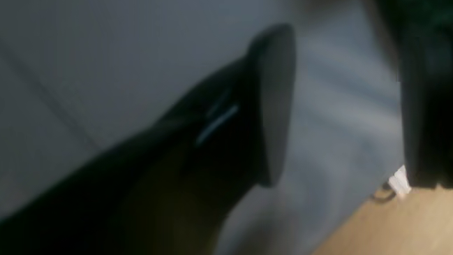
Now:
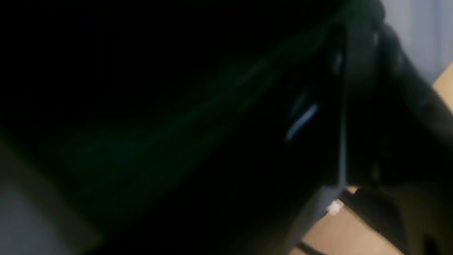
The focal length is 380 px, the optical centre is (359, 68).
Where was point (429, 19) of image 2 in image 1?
out of view
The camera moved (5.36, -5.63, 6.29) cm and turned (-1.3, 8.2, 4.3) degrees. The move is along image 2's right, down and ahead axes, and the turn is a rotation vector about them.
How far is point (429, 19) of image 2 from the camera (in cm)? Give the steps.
In image 1: out of view, so can't triangulate
Depth by eye ≈ 15.2 cm
